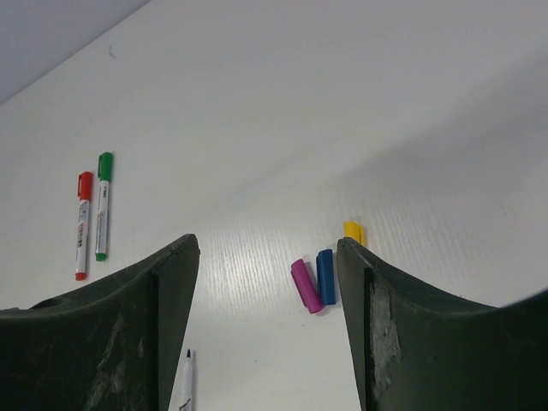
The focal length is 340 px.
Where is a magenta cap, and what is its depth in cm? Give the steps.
Location: (300, 273)
Edges: (295, 262), (316, 311)
Size in the image = √((316 - 295)² + (311 - 262)²) = 53 px
Real size ≈ 4.1 cm
Depth = focal length × real size / size in the image = 340 × 4.1 / 53 = 26.3 cm
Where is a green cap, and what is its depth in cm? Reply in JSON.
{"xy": [105, 158], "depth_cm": 42.0}
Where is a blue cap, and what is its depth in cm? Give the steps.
Location: (324, 260)
Edges: (324, 250), (327, 304)
Size in the image = √((327 - 324)² + (304 - 250)²) = 54 px
Real size ≈ 4.0 cm
Depth = focal length × real size / size in the image = 340 × 4.0 / 54 = 25.2 cm
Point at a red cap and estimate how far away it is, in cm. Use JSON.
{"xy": [86, 177], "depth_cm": 42.9}
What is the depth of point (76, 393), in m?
0.066
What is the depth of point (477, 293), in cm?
21.9
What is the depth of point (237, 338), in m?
0.281
